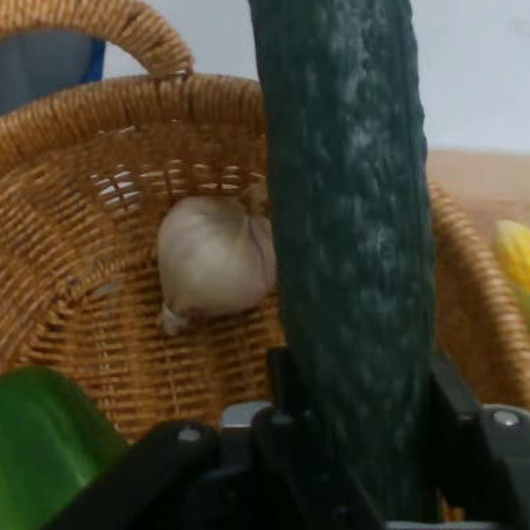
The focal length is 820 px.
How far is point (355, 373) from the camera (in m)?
0.144
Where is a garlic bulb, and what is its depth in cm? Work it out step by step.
Location: (215, 261)
Opposite edges: (200, 195), (227, 315)
Span in pixels = sqrt((227 - 200)^2 + (315 - 195)^2) = 123 px
Physical span: about 5.2 cm
Depth = focal length * physical span / span in pixels = 820 * 5.2 / 123 = 34.7 cm
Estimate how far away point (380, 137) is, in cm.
14.0
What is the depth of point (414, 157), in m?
0.145
